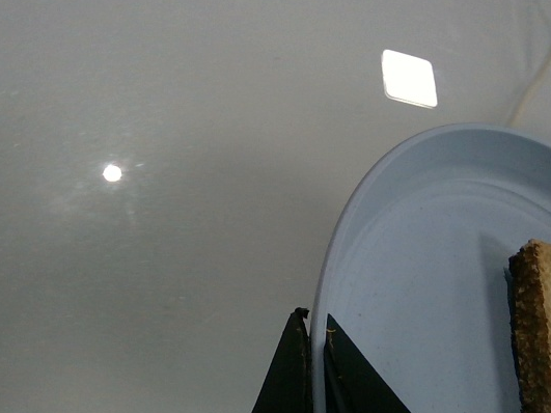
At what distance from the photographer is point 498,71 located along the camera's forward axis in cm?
47.4

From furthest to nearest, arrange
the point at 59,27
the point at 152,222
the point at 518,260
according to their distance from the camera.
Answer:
the point at 59,27 > the point at 152,222 > the point at 518,260

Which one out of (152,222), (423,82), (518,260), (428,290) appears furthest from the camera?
(423,82)

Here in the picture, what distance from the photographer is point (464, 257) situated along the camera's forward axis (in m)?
0.152

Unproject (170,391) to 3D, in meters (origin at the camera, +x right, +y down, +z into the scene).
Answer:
(-0.062, 0.109, 0.236)

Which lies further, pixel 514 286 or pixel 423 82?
pixel 423 82

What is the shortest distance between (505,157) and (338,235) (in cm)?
10.2

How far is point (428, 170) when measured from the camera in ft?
0.492

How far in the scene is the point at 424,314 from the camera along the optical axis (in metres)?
0.134

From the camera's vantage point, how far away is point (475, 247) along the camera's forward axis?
15.7cm

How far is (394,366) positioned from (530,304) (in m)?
0.061

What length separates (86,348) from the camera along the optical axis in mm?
232

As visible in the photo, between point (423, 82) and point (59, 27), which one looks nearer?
point (59, 27)

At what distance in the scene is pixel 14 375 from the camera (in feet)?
0.709

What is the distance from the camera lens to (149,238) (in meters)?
0.268

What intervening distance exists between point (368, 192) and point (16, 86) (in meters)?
0.280

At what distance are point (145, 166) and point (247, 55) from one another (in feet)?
0.470

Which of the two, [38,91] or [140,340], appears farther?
[38,91]

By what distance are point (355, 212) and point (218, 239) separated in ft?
0.620

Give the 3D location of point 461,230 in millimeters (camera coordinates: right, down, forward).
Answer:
(70, 9, 157)

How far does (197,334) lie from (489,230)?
17.4 centimetres

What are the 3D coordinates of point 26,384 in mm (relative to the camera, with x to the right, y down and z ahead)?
(-136, 97, 216)

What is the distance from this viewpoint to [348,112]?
373 mm
